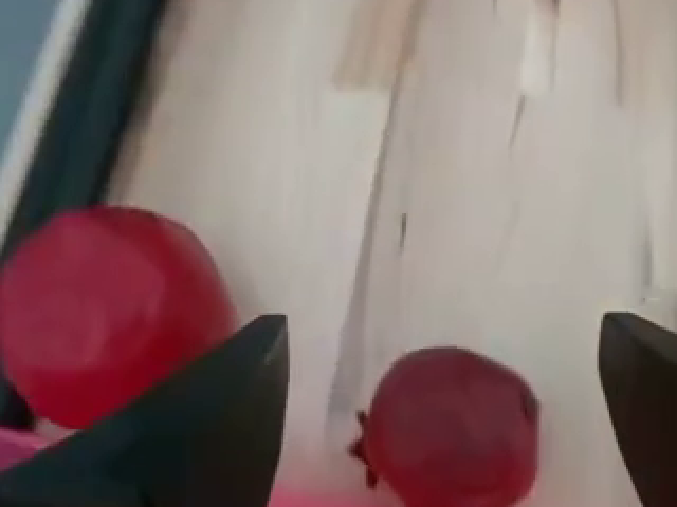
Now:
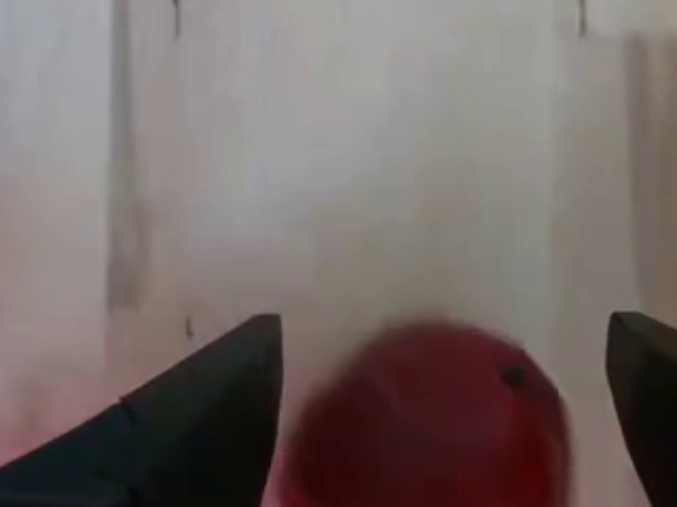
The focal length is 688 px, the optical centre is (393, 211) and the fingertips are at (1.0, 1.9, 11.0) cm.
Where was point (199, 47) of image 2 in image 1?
[412, 261]
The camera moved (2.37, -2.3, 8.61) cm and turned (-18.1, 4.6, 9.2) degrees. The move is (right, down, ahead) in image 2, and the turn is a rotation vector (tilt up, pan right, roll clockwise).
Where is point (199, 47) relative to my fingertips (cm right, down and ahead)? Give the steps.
In image 1: (412, 261)
Lens distortion: small
Without the rotation = (412, 261) rotated by (18.1, -4.6, -9.2) degrees = (346, 42)
Disparity in x = 346 - 199 = 147 px
Pixels from centre = 346 - 393 = -47 px
Depth = (focal length * move right - pixels from centre * move ahead) / disparity = (688 * 2.37 - (-47) * 8.61) / 147 = (1630.56 - (-404.67)) / 147 = 2035.23 / 147 = 13.8 cm
Right of the camera = (x - centre x) * depth / focal length = (199 - 393) * 13.8 / 688 = -3.9 cm
Down from the camera = (y - centre y) * depth / focal length = (47 - 211) * 13.8 / 688 = -3.3 cm
Offset = (right, down, depth) - fingertips = (-3.9, -3.3, 13.8) - (1.0, 1.9, 11.0) = (-4.9, -5.2, 2.8) cm
If I closed now, would that point be between the fingertips? no
